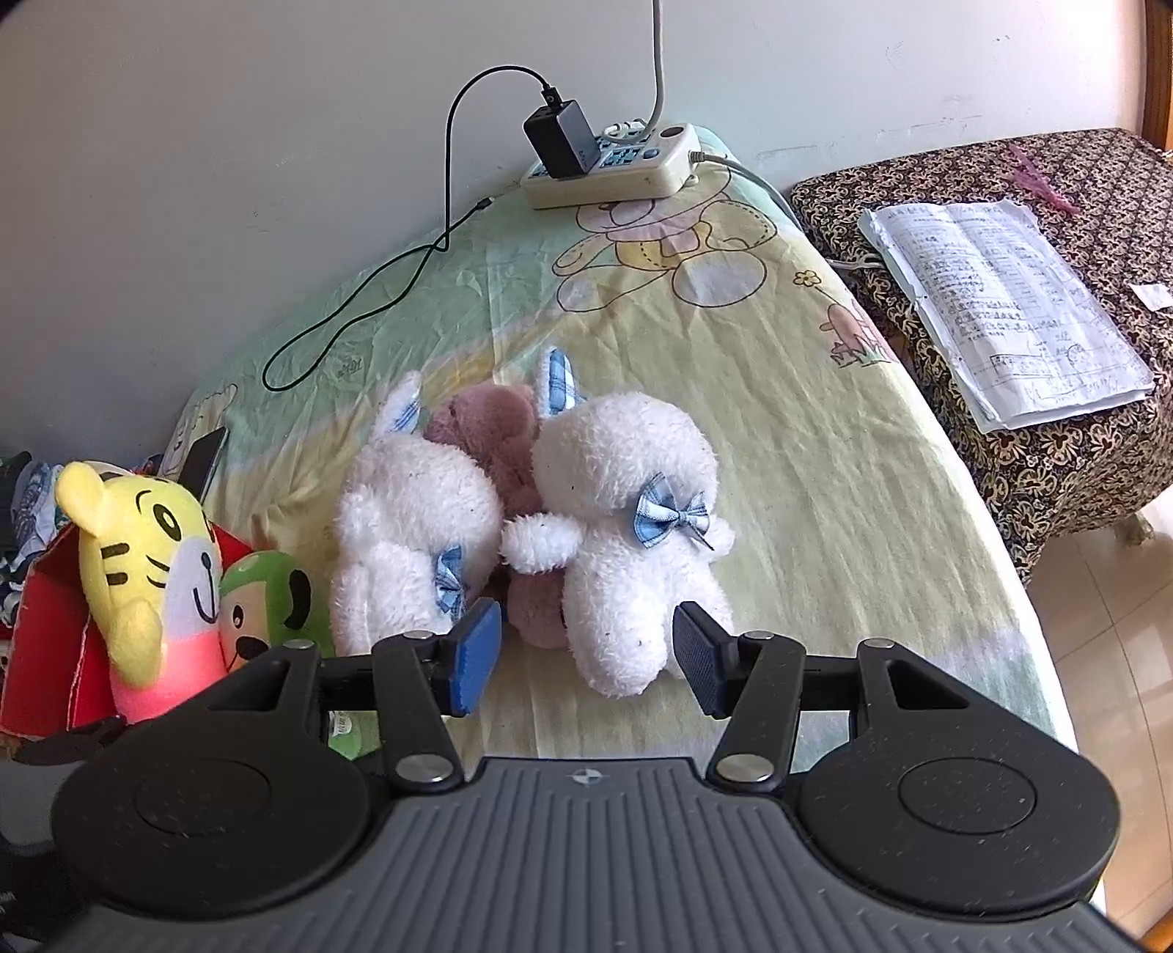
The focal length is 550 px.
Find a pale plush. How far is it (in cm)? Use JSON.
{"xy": [417, 498], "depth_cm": 19.3}
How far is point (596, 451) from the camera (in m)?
0.200
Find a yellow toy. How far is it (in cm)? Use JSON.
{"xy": [148, 550], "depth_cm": 19.3}
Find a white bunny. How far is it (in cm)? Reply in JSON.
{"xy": [605, 454], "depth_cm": 19.9}
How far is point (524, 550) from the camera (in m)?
0.199
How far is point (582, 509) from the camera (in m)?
0.206
